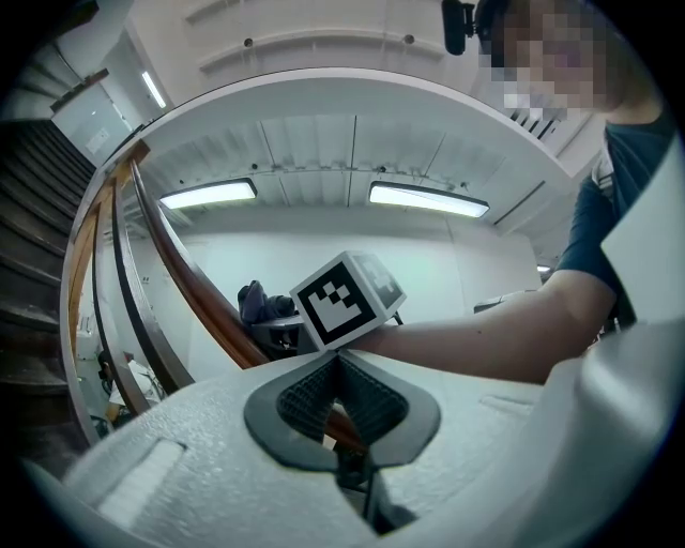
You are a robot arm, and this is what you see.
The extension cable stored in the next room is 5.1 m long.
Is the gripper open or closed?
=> The gripper's fingertips are closed together.
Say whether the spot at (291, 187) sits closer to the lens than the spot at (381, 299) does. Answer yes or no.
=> no
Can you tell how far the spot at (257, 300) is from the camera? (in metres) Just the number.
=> 0.21
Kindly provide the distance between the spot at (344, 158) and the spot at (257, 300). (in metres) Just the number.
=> 1.49
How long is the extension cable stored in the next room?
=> The extension cable is 5.1 m long.
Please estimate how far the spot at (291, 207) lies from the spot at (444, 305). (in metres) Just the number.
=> 2.07
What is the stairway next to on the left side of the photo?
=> A wooden railing
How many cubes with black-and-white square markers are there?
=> One cube
